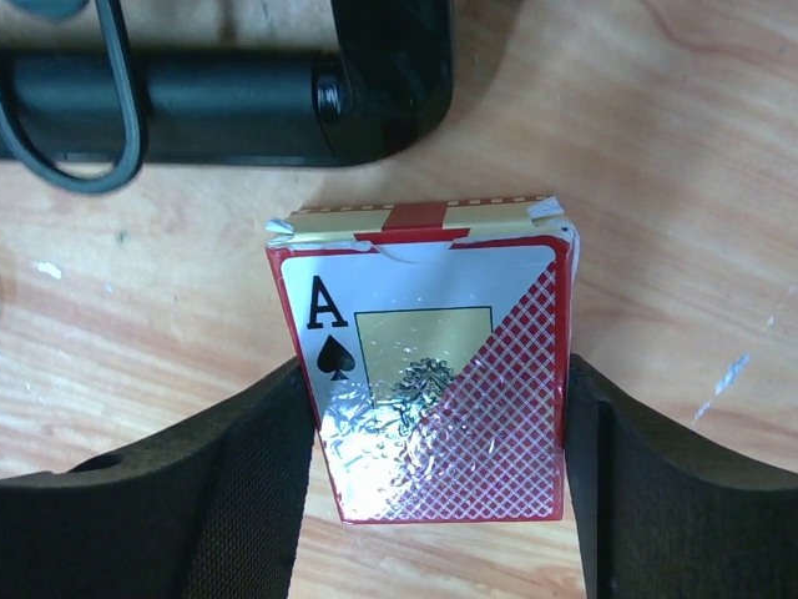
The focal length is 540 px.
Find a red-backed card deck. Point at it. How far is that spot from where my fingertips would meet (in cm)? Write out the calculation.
Where the fingertips would meet: pixel (443, 367), depth ≈ 14.9 cm
Red-backed card deck: pixel (424, 286), depth ≈ 11.7 cm
Forward = object depth - fingertip depth = 11.7 - 14.9 = -3.2 cm
Right of the fingertips ≈ -0.3 cm
Down from the fingertips ≈ -2.2 cm
Straight-line distance = √(forward² + right² + down²) = √((-3.2)² + (-0.3)² + (-2.2)²) = 3.9 cm
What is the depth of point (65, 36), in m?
0.107
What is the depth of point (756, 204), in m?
0.128
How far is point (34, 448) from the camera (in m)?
0.179
